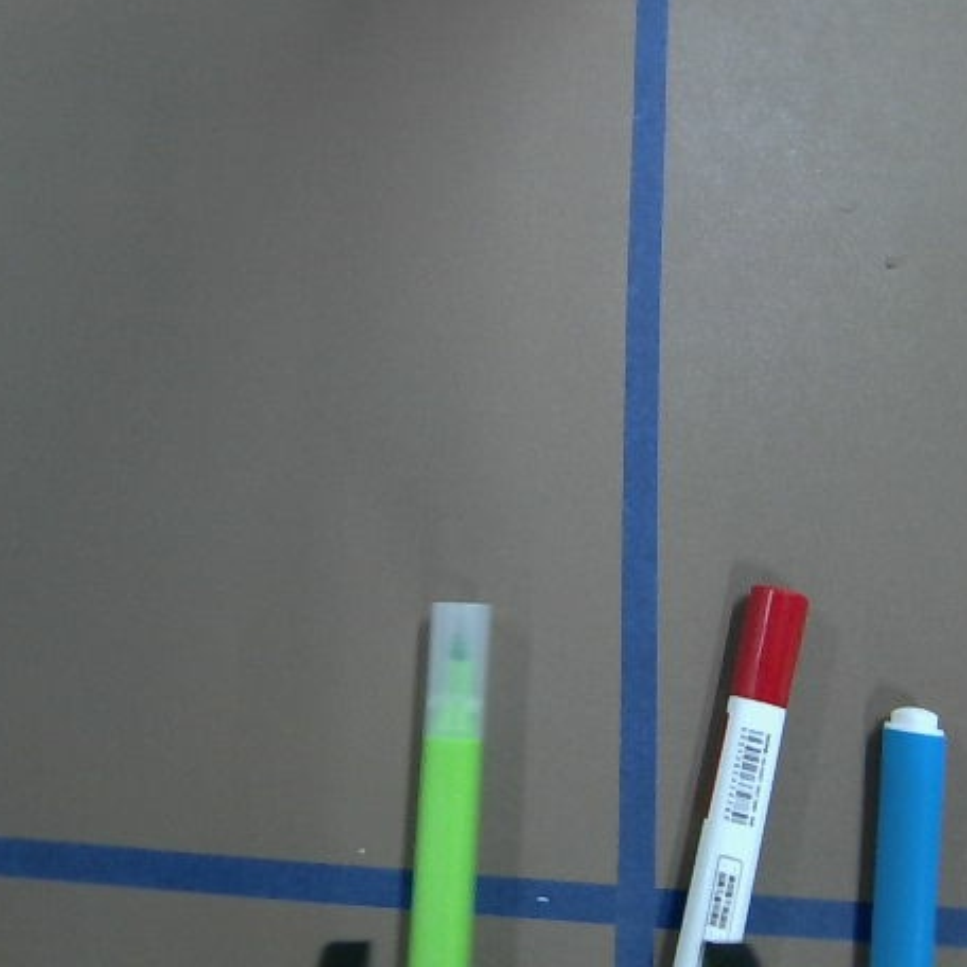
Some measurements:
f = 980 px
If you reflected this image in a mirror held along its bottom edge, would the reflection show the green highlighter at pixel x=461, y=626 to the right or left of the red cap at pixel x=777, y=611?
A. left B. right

A

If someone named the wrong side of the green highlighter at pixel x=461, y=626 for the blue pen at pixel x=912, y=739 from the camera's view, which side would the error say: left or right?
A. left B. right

A

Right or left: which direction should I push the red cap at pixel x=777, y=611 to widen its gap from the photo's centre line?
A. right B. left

A

